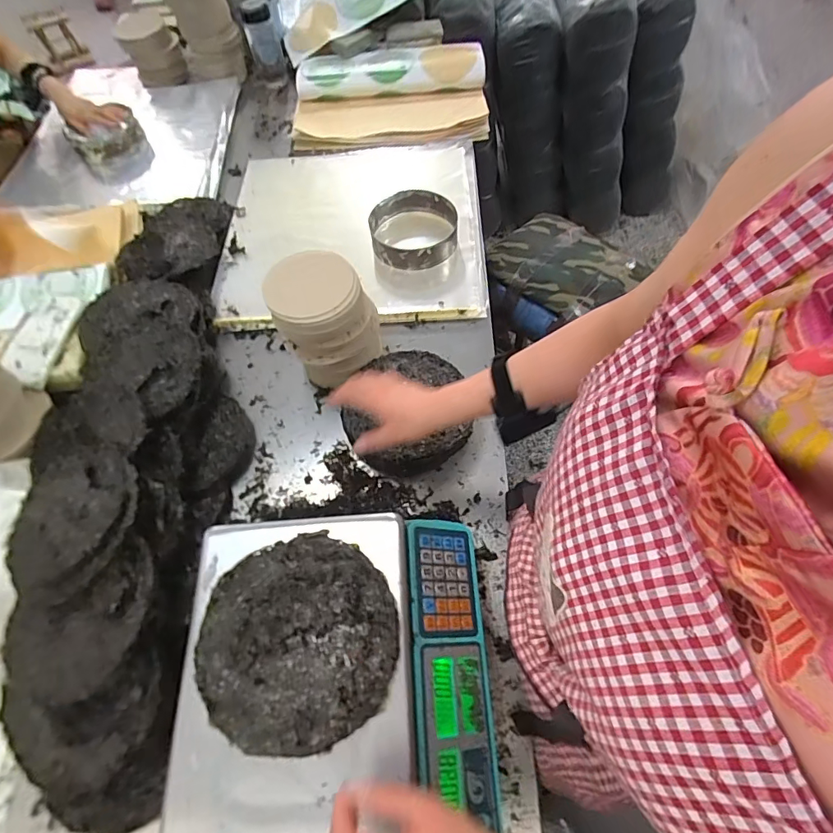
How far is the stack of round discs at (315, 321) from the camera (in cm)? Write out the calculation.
Opposite edges: (289, 256), (355, 373)
Real size ≈ 22.2 cm
Apparent size = √((355 − 289)² + (373 − 256)²) = 134 px
Focal length ≈ 460 px
Distance from the camera = focal length × real size ÷ apparent size = 460 × 22.2 ÷ 134 = 76.2 cm
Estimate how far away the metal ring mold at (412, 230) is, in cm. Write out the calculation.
Opposite edges: (368, 226), (457, 226)
Real size ≈ 18.2 cm
Apparent size = 457 − 368 = 89 px
Distance from the camera = focal length × real size ÷ apparent size = 460 × 18.2 ÷ 89 = 94.1 cm
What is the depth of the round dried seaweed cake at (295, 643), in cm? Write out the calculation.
Opposite edges: (297, 534), (295, 757)
Real size ≈ 22.4 cm
Apparent size = √((297 − 295)² + (757 − 534)²) = 223 px
Distance from the camera = focal length × real size ÷ apparent size = 460 × 22.4 ÷ 223 = 46.2 cm
